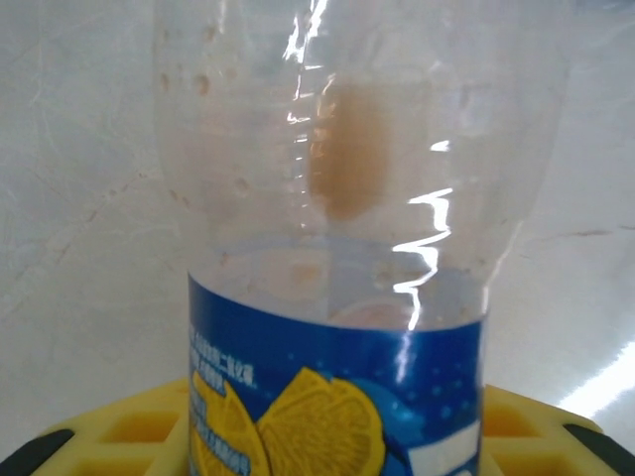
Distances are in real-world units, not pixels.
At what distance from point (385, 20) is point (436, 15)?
0.050 feet

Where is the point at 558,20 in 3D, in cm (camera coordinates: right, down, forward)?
(7.4, -6.5, 11.5)

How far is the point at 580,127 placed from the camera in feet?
0.38

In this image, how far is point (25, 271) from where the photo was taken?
0.421ft

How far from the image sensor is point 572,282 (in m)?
0.12

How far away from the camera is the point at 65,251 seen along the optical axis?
0.13 meters

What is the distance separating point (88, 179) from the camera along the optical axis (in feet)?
0.41

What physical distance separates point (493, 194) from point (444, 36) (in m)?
0.05

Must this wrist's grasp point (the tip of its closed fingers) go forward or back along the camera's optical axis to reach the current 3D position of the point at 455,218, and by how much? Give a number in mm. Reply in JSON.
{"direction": "forward", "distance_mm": 30}

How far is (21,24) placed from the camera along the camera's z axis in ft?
0.40

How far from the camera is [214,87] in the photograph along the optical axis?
0.12 meters

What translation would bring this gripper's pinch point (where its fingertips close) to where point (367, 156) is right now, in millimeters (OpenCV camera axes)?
(17, -61, 30)

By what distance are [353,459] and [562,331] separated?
0.10 metres

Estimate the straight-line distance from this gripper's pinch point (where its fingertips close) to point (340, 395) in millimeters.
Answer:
43

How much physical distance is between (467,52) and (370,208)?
0.183ft

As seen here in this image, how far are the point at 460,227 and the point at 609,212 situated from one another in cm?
4.5

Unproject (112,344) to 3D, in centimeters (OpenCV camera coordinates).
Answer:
(-6.6, 3.5, 12.8)

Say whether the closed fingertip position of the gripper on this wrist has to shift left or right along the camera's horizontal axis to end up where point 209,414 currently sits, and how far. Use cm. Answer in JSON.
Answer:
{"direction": "left", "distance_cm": 1.6}

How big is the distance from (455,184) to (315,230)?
47mm

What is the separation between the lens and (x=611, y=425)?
0.12 metres

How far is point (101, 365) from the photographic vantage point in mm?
129

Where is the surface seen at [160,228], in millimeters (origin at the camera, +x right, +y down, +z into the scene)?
(-49, -3, 125)
